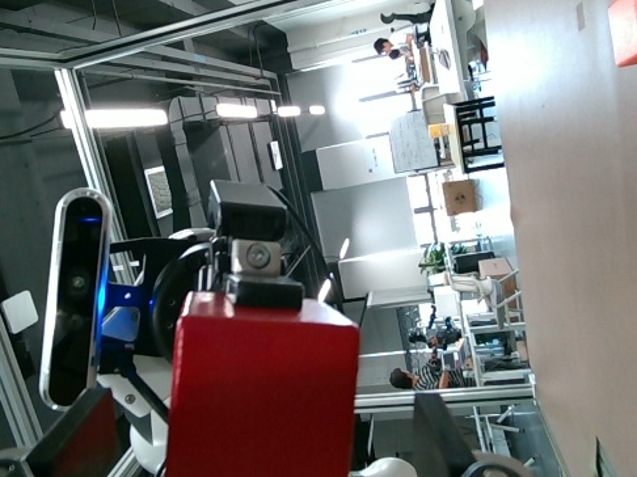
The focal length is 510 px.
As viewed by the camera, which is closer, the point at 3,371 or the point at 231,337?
the point at 231,337

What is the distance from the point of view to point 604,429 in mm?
775

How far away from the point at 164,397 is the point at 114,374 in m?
0.033

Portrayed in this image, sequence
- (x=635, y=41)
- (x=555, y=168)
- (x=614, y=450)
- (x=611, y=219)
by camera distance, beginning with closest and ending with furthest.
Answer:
(x=635, y=41)
(x=611, y=219)
(x=614, y=450)
(x=555, y=168)

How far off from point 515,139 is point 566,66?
18.28 inches

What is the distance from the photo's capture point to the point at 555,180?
2.744 feet

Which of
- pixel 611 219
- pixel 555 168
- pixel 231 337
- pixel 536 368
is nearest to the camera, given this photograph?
pixel 231 337

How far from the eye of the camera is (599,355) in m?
0.736

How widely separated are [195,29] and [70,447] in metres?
1.389

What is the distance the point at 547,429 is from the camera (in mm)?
1291

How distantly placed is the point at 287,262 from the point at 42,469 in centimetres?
16.2

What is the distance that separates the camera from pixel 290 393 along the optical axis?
158 mm

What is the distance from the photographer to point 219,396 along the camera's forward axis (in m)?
0.153

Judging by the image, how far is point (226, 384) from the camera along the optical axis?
15.4 cm

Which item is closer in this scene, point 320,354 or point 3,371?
point 320,354

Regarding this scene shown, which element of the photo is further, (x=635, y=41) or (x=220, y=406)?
(x=635, y=41)

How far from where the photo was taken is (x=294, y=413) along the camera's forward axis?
0.519 ft

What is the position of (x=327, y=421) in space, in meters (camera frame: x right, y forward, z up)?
(0.003, 0.160, -0.057)

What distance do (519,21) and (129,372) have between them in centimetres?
89.3

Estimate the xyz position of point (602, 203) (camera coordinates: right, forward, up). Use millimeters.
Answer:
(345, 623, 43)

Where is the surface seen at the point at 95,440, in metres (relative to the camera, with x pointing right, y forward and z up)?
(-0.060, 0.135, -0.054)

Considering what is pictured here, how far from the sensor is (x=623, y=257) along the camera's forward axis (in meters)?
0.582

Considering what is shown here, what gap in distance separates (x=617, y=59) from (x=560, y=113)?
0.380 metres
